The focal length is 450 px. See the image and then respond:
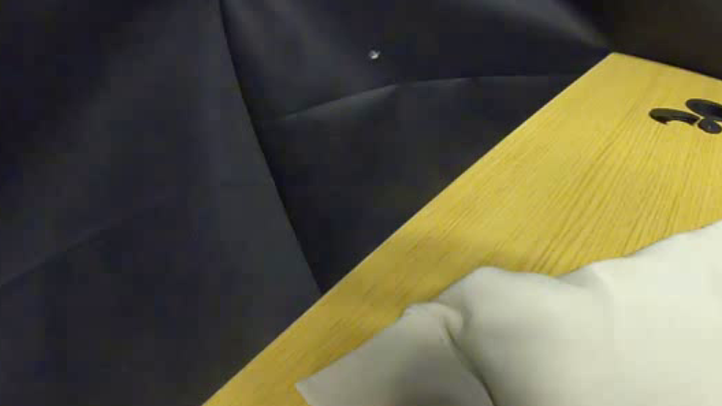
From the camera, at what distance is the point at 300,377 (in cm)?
18.4

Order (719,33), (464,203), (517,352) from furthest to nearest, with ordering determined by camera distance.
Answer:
(719,33)
(464,203)
(517,352)

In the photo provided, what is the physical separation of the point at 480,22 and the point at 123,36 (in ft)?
1.298

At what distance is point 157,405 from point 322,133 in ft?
1.486

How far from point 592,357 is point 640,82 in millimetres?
387

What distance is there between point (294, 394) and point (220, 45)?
42.1 cm

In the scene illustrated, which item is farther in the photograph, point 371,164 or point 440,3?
point 371,164

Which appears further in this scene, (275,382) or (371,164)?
(371,164)

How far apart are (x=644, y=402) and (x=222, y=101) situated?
1.588 feet

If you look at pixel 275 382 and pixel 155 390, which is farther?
pixel 155 390

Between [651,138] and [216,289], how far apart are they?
0.502 m

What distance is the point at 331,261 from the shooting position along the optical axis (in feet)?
1.965

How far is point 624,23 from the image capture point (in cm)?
39.6

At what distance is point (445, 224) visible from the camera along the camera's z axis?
10.08 inches

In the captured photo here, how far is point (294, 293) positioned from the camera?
58.1 centimetres

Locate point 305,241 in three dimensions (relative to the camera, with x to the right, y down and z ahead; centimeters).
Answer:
(-7.4, 5.6, 57.5)

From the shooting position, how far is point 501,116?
51.0 centimetres

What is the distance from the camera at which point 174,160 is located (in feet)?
1.490

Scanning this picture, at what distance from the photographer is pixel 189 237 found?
0.483 metres

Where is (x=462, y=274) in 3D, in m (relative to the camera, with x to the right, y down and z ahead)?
(0.052, 0.042, 0.219)

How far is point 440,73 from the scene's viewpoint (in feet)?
1.683

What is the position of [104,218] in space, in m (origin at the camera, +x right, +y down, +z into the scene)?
(-0.282, 0.009, 0.419)

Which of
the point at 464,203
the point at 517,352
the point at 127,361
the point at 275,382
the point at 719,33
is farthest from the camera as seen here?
the point at 127,361
